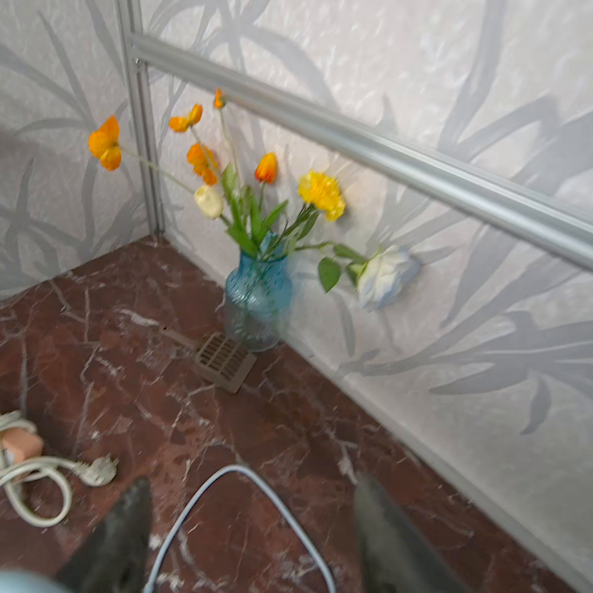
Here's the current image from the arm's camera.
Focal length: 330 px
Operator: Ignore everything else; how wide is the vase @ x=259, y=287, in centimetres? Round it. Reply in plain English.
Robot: The breadth of the vase @ x=259, y=287 is about 12 cm.
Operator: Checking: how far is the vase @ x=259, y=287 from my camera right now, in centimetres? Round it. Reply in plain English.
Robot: The vase @ x=259, y=287 appears at a camera distance of 58 cm.
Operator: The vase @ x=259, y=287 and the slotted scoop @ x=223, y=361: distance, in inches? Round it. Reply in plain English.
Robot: distance from the vase @ x=259, y=287 to the slotted scoop @ x=223, y=361 is roughly 6 in
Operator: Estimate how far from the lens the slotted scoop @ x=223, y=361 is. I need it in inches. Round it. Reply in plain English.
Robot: The estimated depth of the slotted scoop @ x=223, y=361 from the camera is 24 in.
